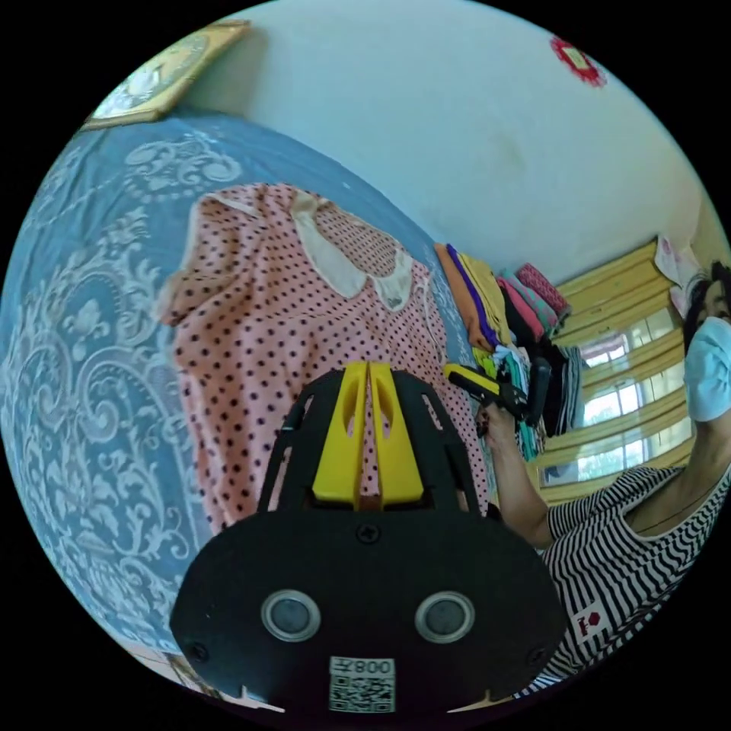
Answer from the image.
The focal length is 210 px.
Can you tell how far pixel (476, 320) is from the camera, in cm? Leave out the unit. 93.9
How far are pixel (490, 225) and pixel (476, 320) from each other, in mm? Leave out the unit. 719
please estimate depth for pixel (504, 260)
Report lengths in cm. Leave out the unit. 135.6
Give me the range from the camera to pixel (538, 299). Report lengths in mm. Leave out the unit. 1198
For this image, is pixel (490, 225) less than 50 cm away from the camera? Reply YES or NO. NO.
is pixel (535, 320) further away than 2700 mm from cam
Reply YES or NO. NO.
